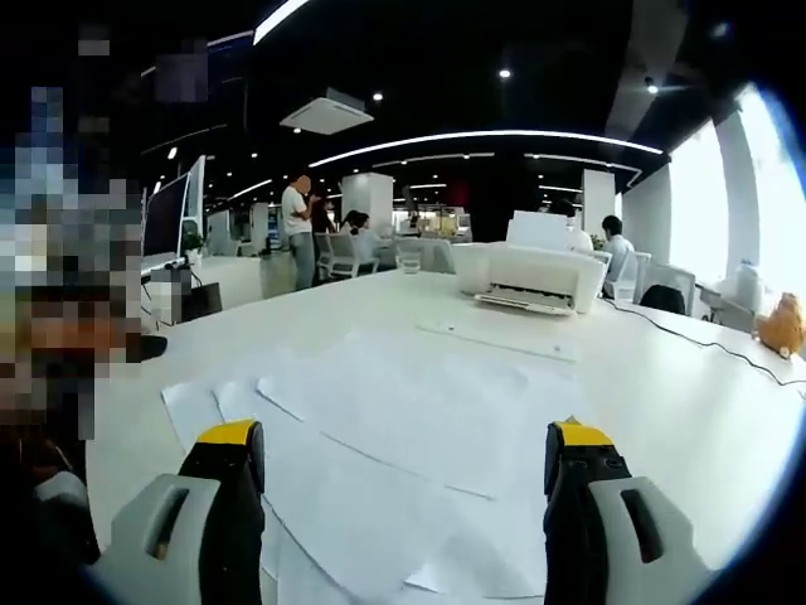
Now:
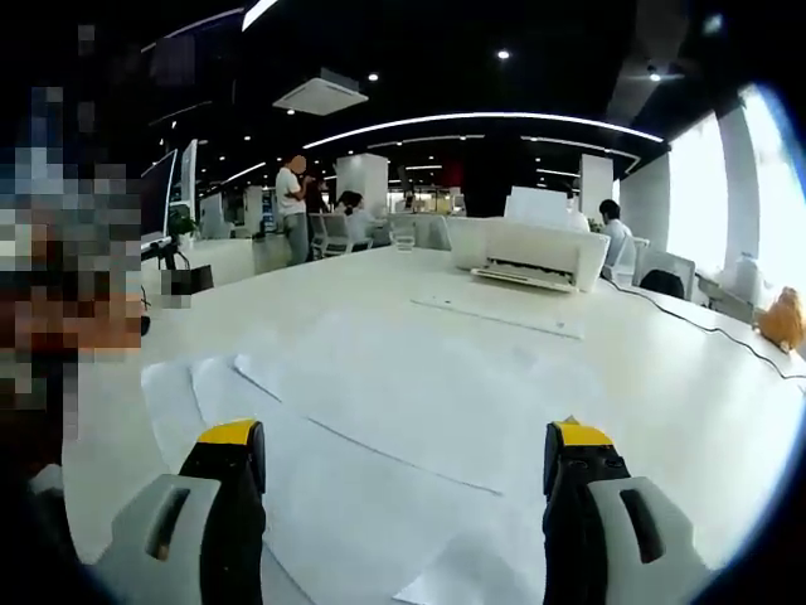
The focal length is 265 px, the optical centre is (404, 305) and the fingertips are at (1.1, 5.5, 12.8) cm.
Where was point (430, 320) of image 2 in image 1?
[434, 345]
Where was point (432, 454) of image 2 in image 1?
[434, 464]
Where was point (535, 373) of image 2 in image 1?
[534, 394]
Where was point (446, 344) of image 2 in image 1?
[449, 367]
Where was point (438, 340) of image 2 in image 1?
[442, 364]
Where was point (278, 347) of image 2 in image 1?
[291, 367]
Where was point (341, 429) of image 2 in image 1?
[351, 442]
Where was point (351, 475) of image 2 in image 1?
[362, 483]
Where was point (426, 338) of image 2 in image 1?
[431, 364]
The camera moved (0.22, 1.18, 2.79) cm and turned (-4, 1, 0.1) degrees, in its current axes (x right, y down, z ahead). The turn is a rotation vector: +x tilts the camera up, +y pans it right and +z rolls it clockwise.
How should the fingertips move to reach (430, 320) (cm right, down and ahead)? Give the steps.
In image 1: (434, 345)
Lens distortion: small
Without the rotation = (434, 345) rotated by (4, -1, -0.1) degrees = (429, 326)
Disparity in y = 326 - 320 = 6 px, too small to triangulate
Depth by eye ≈ 38.0 cm
Right of the camera = (x - centre x) * depth / focal length = (430 - 404) * 38.0 / 265 = 3.7 cm
Down from the camera = (y - centre y) * depth / focal length = (320 - 305) * 38.0 / 265 = 2.2 cm
Offset = (right, down, depth) - fingertips = (3.7, 2.2, 38.0) - (1.1, 5.5, 12.8) = (2.6, -3.3, 25.2) cm
Between the fingers? no
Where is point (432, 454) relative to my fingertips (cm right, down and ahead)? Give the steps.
In image 1: (434, 464)
Lens distortion: too large to triangulate
Depth by eye ≈ 16.0 cm
Right of the camera ≈ 2.0 cm
Down from the camera ≈ 10.2 cm
Offset = (right, down, depth) - fingertips = (2.0, 10.2, 16.0) - (1.1, 5.5, 12.8) = (0.9, 4.7, 3.2) cm
Between the fingers? no
